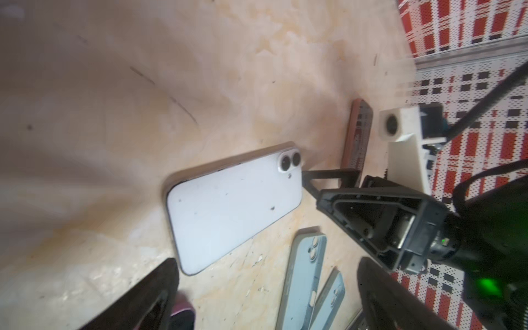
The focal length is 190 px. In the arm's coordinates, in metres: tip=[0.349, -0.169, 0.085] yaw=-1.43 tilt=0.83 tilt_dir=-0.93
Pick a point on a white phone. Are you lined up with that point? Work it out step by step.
White phone: at (222, 205)
Going straight down, the gripper lands at: (201, 225)
Error right in the image ≈ 0.019 m
Error up in the image ≈ 0.011 m
Image right, in the arm's axes = (cos(yaw), sin(yaw)) = (cos(-1.43), sin(-1.43)) = (0.140, -0.990)
Image up, in the arm's axes = (-sin(yaw), cos(yaw)) = (0.990, 0.140)
Move = error right · image right + error up · image up = 0.019 · (0.140, -0.990) + 0.011 · (0.990, 0.140) = (0.014, -0.017) m
Target = tip + move = (0.349, -0.169) + (0.014, -0.017) = (0.363, -0.186) m
Distance to move = √(0.014² + (-0.017)²) = 0.022 m
Lined up (within 0.02 m)? 0.022 ≥ 0.02, so no
